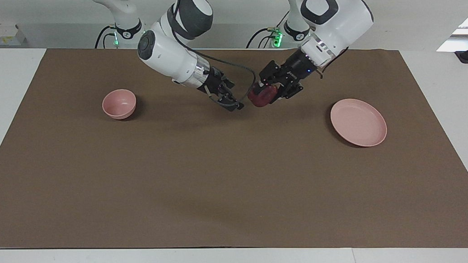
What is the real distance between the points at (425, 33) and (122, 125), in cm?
222.9
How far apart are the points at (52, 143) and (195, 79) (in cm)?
60.2
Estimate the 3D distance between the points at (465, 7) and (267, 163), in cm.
193.7
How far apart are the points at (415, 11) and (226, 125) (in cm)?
171.3
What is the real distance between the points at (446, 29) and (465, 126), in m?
1.375
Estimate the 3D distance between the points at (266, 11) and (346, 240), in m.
1.454
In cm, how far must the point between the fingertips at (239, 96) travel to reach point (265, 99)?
8.8
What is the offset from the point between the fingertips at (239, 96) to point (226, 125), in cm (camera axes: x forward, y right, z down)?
16.1, -2.6, 10.5
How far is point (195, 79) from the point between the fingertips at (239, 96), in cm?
19.8
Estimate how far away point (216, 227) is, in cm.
79.8
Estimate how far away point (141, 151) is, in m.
0.945
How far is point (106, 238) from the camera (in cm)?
78.7
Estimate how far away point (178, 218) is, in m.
0.811
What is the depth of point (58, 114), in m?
1.026
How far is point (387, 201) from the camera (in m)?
0.858
